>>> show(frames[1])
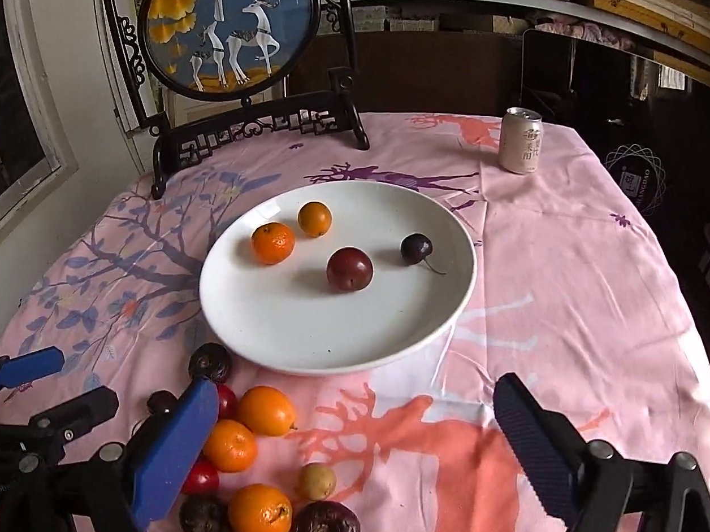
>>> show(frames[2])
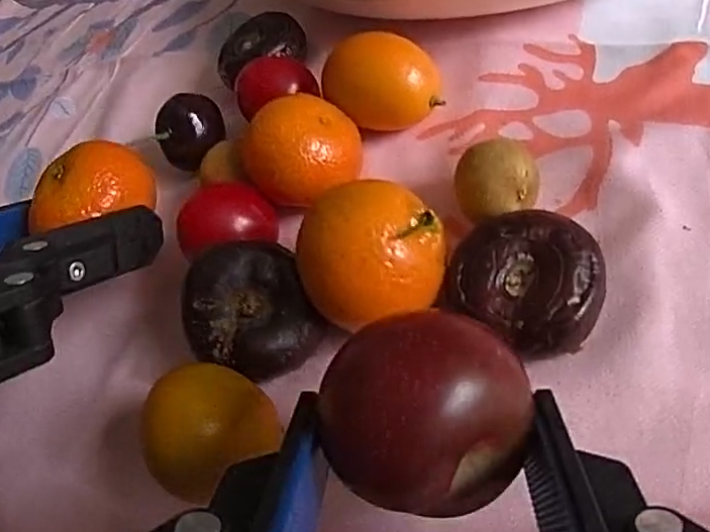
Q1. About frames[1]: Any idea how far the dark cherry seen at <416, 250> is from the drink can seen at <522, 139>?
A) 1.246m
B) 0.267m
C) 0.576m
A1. B)

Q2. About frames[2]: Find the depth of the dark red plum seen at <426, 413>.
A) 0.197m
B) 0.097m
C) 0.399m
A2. B)

